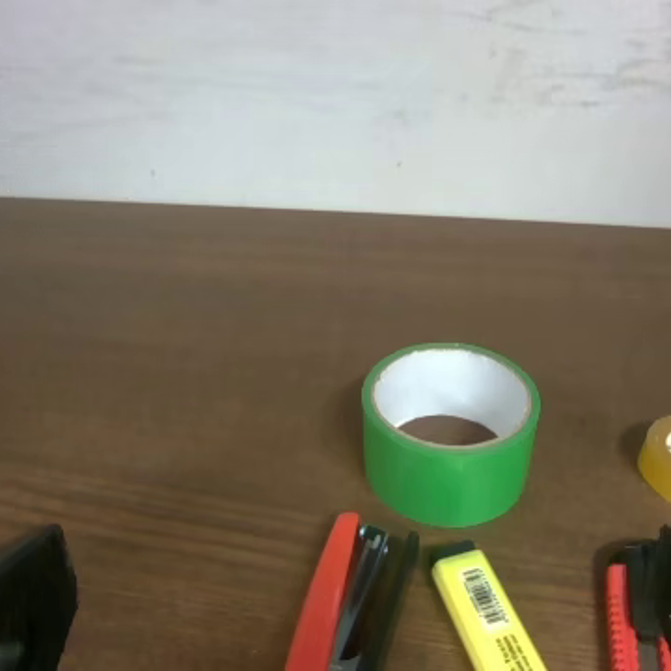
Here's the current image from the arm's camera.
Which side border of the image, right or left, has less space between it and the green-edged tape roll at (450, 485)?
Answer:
right
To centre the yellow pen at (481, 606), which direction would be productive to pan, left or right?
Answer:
right
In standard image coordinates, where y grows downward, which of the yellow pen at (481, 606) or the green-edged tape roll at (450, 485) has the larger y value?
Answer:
the yellow pen
